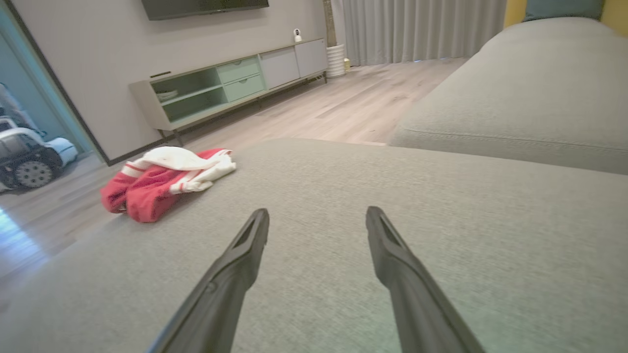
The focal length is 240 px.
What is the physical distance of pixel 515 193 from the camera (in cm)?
20.3

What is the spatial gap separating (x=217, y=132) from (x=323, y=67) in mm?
1614

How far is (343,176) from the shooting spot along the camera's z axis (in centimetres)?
28.7

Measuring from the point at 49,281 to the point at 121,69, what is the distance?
213.5cm

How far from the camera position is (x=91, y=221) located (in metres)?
1.150

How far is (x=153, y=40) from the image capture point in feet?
6.056

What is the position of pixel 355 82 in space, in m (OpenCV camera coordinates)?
(0.463, -1.287, 2.712)

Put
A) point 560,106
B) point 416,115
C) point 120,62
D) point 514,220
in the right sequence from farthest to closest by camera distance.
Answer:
point 120,62 > point 416,115 > point 560,106 > point 514,220

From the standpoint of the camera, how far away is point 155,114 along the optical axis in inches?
72.03

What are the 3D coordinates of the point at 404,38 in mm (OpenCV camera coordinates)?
(1188, -2086, 3154)

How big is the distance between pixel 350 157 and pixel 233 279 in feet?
0.953

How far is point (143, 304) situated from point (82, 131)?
220.8cm

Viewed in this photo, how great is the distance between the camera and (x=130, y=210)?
0.955 ft

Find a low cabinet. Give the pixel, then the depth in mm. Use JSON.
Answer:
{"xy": [225, 88], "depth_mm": 2051}

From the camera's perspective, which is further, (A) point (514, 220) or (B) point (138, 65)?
(B) point (138, 65)

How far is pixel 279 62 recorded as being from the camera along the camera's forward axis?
237.5 cm

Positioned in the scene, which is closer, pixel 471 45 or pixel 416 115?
pixel 416 115

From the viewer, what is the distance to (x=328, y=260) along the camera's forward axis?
0.595ft
